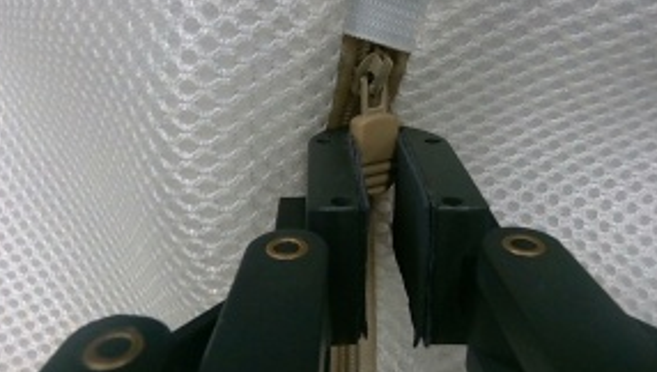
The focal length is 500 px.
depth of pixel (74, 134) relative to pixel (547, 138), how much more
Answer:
The gap is 2.1 centimetres.
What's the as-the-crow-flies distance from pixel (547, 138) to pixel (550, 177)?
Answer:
Approximately 1.1 centimetres.
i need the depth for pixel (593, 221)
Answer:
Depth: 13.0 centimetres.
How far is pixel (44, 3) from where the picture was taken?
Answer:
About 14.1 centimetres.
